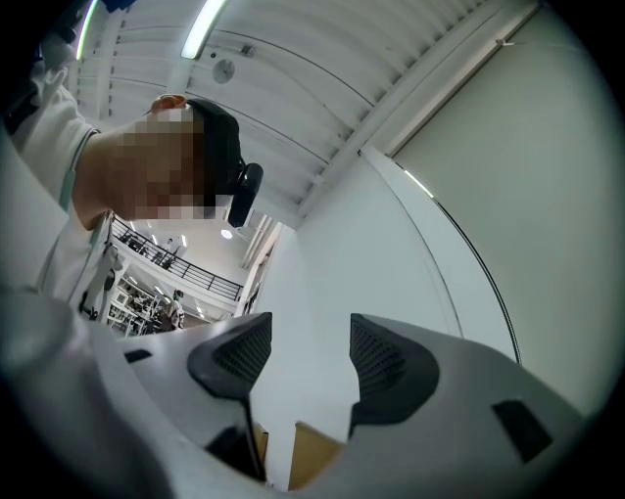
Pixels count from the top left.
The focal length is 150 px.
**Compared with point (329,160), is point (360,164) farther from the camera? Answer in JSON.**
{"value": false}

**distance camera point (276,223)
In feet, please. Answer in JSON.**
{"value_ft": 16.0}

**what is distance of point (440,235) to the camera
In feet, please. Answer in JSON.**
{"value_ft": 1.1}

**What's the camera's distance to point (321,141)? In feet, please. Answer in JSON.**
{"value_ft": 4.4}

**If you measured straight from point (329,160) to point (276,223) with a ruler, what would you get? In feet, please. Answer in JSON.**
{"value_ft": 12.1}

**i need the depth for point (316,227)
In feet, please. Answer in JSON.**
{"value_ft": 4.4}

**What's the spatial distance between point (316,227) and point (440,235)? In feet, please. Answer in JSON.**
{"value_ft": 3.5}

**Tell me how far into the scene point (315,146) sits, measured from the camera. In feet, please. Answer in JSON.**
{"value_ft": 4.5}

